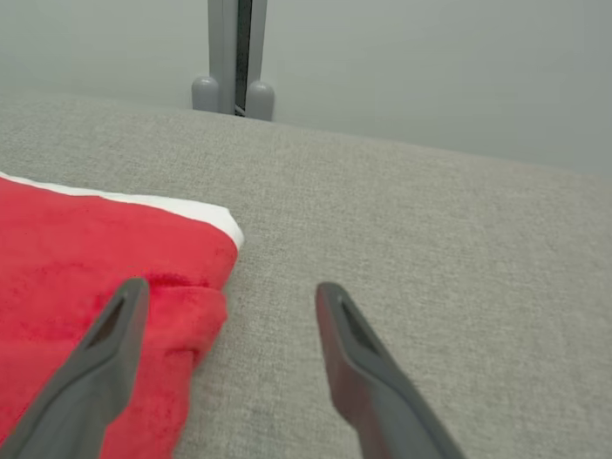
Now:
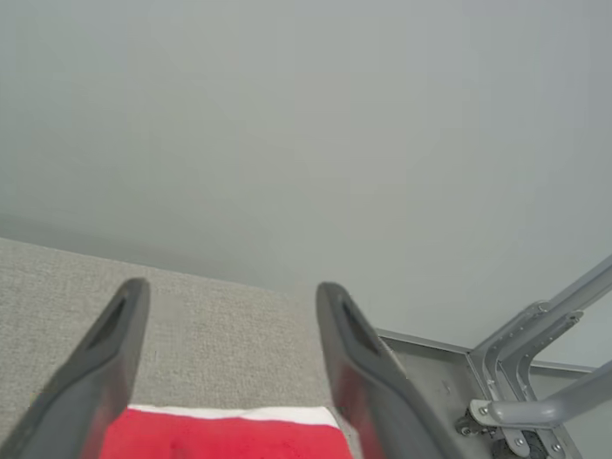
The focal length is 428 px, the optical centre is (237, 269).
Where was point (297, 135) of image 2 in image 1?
out of view
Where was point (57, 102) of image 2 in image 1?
[382, 38]
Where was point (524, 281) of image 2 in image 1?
out of view
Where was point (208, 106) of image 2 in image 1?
[537, 18]
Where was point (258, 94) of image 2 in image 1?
out of view
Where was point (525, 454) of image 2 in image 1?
out of view
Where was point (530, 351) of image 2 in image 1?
out of view
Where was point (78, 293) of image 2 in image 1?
[505, 171]
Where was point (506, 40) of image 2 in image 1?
out of view
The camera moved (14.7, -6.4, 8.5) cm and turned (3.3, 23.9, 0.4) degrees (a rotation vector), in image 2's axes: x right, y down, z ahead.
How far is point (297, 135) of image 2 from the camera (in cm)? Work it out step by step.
Same point in image 1: out of view, so can't triangulate
Estimated depth ≈ 52.1 cm
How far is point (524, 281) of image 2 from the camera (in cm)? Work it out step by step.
Same point in image 1: out of view, so can't triangulate
Estimated depth ≈ 74.4 cm
